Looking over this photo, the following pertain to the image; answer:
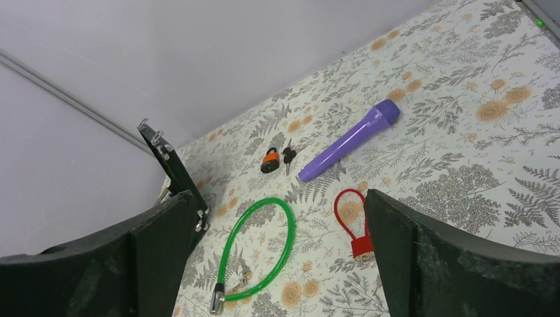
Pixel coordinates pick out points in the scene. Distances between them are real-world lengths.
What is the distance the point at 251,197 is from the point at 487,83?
525 mm

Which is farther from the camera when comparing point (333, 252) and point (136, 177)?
point (136, 177)

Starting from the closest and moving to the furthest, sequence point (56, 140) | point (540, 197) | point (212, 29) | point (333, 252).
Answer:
point (540, 197) → point (333, 252) → point (212, 29) → point (56, 140)

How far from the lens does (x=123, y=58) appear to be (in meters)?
0.862

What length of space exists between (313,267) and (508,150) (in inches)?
13.59

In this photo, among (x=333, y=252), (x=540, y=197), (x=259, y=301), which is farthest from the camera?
(x=259, y=301)

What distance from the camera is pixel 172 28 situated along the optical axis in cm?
78.2

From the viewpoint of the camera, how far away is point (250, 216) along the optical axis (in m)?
0.681

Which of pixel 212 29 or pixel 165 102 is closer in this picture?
pixel 212 29

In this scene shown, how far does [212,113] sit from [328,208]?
0.617 meters

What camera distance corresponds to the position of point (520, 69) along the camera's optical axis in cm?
46.2

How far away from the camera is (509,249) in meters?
0.077

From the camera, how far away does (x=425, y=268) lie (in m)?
0.087

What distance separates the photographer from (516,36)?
499mm

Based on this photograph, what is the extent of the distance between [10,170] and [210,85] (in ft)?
1.983

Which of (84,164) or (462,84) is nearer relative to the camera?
(462,84)

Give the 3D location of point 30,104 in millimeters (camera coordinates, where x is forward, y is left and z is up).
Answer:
(903, 772, 168)

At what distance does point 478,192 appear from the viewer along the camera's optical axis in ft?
1.328

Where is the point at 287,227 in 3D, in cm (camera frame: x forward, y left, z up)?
(59.2, -1.5, -14.0)

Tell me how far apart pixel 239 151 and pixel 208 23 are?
0.354m

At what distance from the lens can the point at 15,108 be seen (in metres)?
0.868

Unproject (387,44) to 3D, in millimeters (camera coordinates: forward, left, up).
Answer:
(707, -259, 275)

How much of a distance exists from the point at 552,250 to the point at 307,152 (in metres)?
0.445
